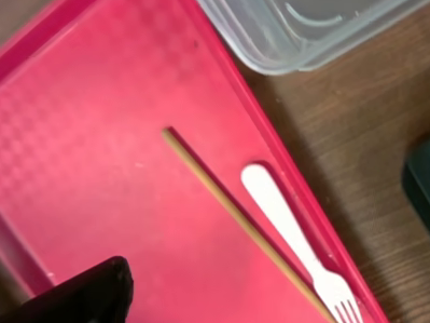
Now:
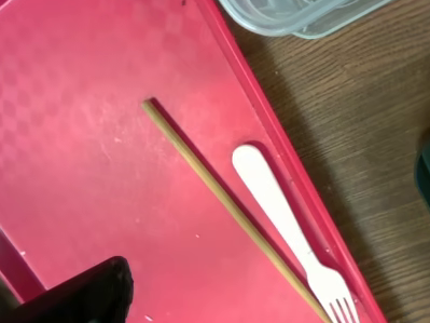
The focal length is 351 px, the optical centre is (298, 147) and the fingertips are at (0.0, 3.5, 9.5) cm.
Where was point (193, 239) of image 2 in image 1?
[207, 251]
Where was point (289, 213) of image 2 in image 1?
[294, 223]
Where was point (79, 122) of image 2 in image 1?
[104, 151]
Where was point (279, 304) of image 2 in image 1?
[288, 308]
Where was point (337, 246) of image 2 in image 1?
[339, 251]
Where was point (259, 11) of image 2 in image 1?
[263, 55]
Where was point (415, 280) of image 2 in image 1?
[411, 280]
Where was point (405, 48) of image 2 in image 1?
[388, 75]
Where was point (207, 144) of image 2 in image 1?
[218, 165]
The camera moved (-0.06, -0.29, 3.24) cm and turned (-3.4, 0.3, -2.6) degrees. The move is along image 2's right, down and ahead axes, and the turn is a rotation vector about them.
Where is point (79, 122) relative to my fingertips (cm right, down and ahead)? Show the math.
Match in image 1: (104, 151)
Lens distortion: small
Without the rotation = (104, 151) rotated by (3.4, -0.3, 2.6) degrees = (102, 121)
Shift in x = 102 - 79 = 23 px
Pixels from centre = 102 - 298 = -196 px
Depth = (focal length · move right - pixels from centre · move ahead) / shift = (351 · (-0.06) - (-196) · 3.24) / 23 = (-21.06 - (-635.04)) / 23 = 613.98 / 23 = 26.7 cm
Right of the camera ≈ -16.9 cm
Down from the camera ≈ -1.9 cm
Offset = (right, down, depth) - fingertips = (-16.9, -1.9, 26.7) - (0.0, 3.5, 9.5) = (-16.9, -5.4, 17.2) cm
Between the fingers? no
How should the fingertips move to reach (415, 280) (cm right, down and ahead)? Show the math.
Match in image 1: (411, 280)
Lens distortion: small
Without the rotation = (411, 280) rotated by (3.4, -0.3, 2.6) degrees = (401, 261)
Shift in y = 261 - 280 = -19 px
Pixels from centre = 261 - 147 = 114 px
Depth = (focal length · move down - pixels from centre · move ahead) / shift = (351 · (-0.29) - 114 · 3.24) / (-19) = (-101.79 - 369.36) / (-19) = -471.15 / (-19) = 24.8 cm
Right of the camera = (x - centre x) · depth / focal length = (415 - 298) · 24.8 / 351 = 8.3 cm
Down from the camera = (y - centre y) · depth / focal length = (280 - 147) · 24.8 / 351 = 9.4 cm
Offset = (right, down, depth) - fingertips = (8.3, 9.4, 24.8) - (0.0, 3.5, 9.5) = (8.3, 5.9, 15.3) cm
Between the fingers? no
